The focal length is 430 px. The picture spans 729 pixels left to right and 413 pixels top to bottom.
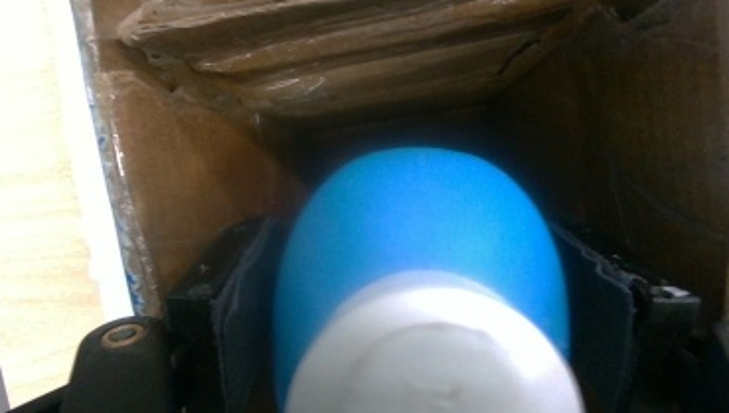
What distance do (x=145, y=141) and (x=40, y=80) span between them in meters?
0.235

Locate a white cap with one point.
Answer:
(421, 275)

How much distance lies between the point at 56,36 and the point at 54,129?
0.170 ft

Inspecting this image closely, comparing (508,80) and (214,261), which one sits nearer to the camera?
(214,261)

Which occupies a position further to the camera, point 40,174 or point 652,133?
point 40,174

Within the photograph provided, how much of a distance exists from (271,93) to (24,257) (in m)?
0.227

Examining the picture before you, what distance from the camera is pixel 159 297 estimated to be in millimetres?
64

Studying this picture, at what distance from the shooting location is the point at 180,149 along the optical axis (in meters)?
0.088

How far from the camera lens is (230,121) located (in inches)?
4.57

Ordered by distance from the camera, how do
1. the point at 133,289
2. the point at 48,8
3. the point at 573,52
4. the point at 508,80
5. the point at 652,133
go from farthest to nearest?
the point at 48,8, the point at 508,80, the point at 573,52, the point at 652,133, the point at 133,289

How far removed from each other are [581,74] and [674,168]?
38 mm

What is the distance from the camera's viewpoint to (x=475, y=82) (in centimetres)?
15.3

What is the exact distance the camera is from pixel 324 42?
0.097 metres

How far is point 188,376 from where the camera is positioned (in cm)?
6.4

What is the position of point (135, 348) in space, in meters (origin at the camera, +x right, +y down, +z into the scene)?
(-0.032, 0.020, 0.060)

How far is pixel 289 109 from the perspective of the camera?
144 mm

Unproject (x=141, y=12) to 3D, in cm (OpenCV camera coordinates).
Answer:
(-4.1, -3.5, 7.8)

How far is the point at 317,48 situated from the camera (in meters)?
0.100
